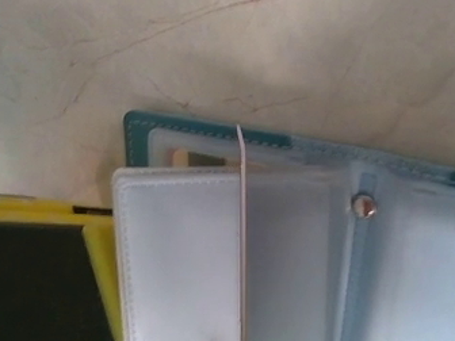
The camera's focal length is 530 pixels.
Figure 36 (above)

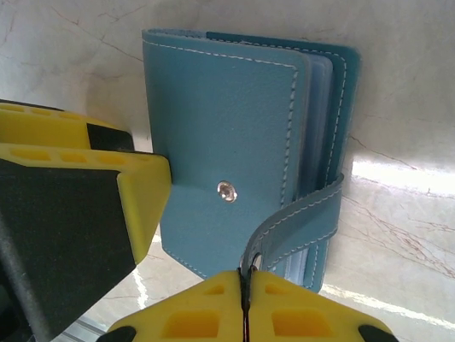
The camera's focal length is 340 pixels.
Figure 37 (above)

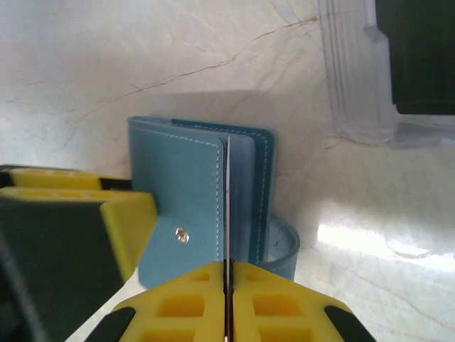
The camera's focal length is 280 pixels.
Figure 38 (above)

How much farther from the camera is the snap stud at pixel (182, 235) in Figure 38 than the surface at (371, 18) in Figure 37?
0.034 m
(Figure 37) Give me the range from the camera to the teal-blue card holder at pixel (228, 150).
roughly 0.115 m
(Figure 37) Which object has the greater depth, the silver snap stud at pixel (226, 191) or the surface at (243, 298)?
the silver snap stud at pixel (226, 191)
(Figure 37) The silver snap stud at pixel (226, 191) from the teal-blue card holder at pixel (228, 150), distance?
roughly 0.017 m
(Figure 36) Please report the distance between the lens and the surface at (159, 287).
roughly 0.124 m
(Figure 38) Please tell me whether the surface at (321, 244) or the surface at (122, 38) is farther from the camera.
the surface at (122, 38)
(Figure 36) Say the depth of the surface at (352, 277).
roughly 0.141 m
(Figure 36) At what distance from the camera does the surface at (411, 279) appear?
roughly 0.131 m
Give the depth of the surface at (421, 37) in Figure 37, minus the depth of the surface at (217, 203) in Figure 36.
-0.024 m
